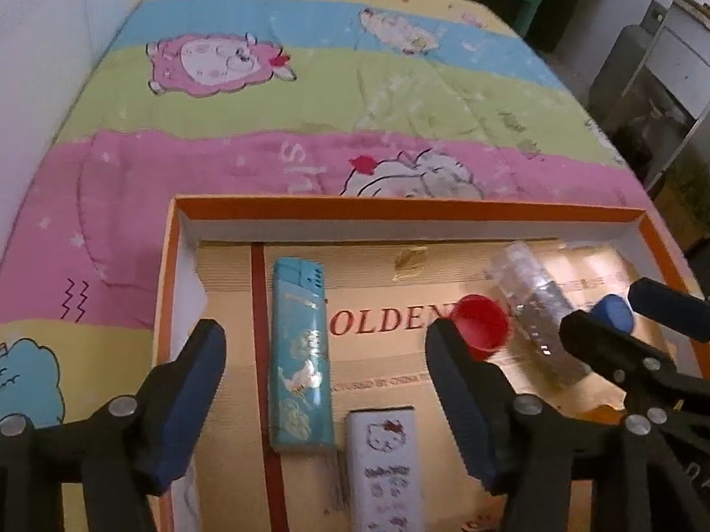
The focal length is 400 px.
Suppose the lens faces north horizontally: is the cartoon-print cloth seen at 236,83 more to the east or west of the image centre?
West.
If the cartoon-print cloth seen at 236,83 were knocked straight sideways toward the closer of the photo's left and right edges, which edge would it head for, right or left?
Left.
